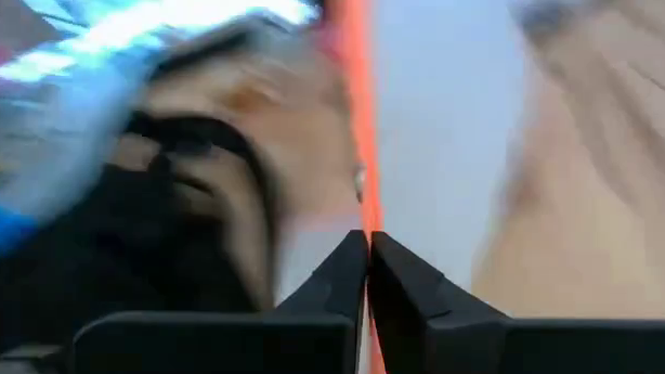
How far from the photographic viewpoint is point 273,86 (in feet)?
1.644

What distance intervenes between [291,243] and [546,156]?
242 millimetres

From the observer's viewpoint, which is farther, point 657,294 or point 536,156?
point 536,156

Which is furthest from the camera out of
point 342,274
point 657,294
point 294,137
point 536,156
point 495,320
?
point 294,137

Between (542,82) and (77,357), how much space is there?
0.395 m

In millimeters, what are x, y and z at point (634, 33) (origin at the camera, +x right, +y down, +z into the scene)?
(287, -146, 327)

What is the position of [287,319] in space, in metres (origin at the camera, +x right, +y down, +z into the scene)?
(-0.005, 0.013, 0.035)

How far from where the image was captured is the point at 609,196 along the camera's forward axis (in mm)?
259

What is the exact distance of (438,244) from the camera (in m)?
0.280

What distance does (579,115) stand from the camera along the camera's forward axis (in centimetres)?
30.4

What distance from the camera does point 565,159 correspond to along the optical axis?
288 mm

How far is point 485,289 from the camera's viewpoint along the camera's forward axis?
0.259 metres

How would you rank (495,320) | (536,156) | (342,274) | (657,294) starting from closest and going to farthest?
1. (495,320)
2. (342,274)
3. (657,294)
4. (536,156)

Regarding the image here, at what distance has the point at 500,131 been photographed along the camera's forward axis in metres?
0.316

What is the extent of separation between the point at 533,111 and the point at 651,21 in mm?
139

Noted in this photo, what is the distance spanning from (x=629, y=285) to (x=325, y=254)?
0.225 metres

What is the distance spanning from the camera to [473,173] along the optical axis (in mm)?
301

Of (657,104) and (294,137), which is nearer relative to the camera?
(657,104)

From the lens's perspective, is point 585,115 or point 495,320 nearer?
point 495,320

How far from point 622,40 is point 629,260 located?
0.225 m

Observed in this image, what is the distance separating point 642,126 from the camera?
278mm

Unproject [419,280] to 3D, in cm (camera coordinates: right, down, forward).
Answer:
(1.8, 1.9, 7.2)

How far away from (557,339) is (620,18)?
44.1 centimetres
